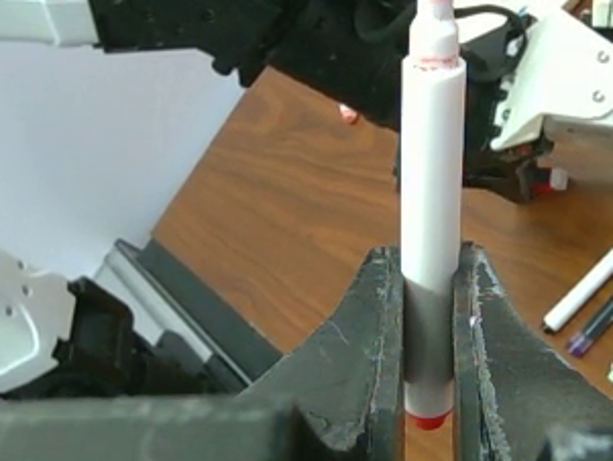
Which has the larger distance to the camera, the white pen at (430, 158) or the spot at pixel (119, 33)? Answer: The spot at pixel (119, 33) sits farther back.
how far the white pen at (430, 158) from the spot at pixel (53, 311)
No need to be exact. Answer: I get 45 centimeters.
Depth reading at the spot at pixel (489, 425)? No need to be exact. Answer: Its depth is about 7 centimeters.
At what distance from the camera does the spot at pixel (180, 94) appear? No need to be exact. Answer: Its depth is about 85 centimeters.
